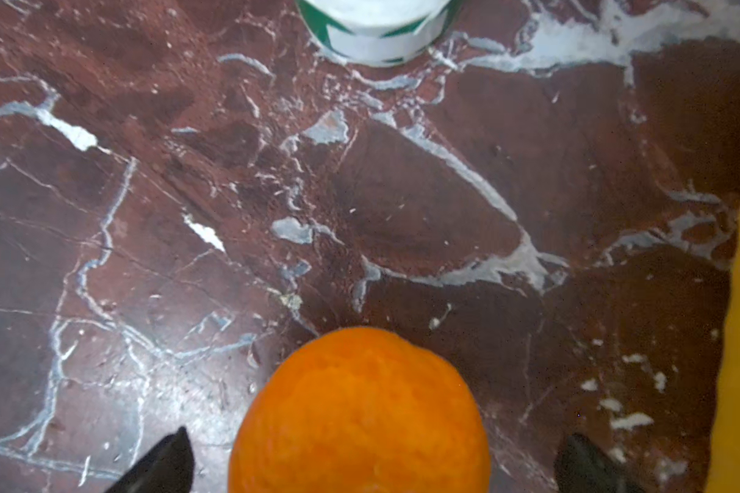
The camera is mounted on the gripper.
**How far does the camera sit from the orange seen at (359,468)?**
3.5 in

**Find the gripper displacement, left-right and up-down in the camera view, that aligns it with the tape roll seen at (376,13).**
right 0.0 in; up 3.3 in

**I'd like the distance from the camera to the tape roll seen at (376,13).**
4.0 in

